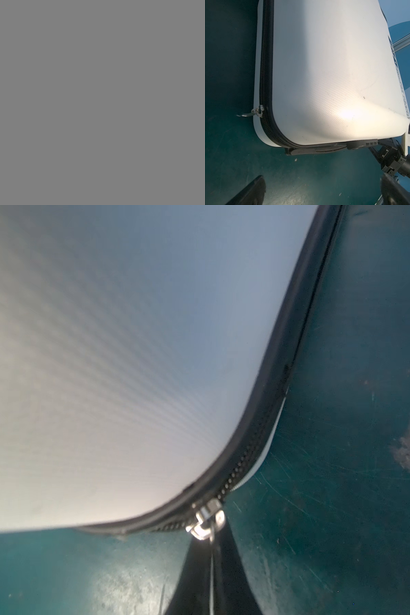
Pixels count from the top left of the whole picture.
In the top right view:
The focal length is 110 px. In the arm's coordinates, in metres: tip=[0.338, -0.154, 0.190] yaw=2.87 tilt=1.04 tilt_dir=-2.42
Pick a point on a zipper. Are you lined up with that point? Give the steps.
Zipper: pixel (266, 71)
Where the gripper would land if lowered straight down: (257, 162)
Offset right in the picture ≈ -0.042 m (as if seen from straight overhead; perspective puts the point's pixel right of the landing spot)
Offset up in the picture ≈ 0.105 m
Picture right, in the arm's axes = (cos(yaw), sin(yaw)) = (cos(2.87), sin(2.87)) = (-0.963, 0.268)
Picture up, in the arm's axes = (-sin(yaw), cos(yaw)) = (-0.268, -0.963)
Move = offset right · picture right + offset up · picture up = -0.042 · (-0.963, 0.268) + 0.105 · (-0.268, -0.963) = (0.012, -0.112) m
Target = tip + move = (0.338, -0.154) + (0.012, -0.112) = (0.350, -0.266) m
Distance to move = √(0.012² + (-0.112)²) = 0.113 m
Lined up (within 0.02 m)? 0.113 ≥ 0.02, so no
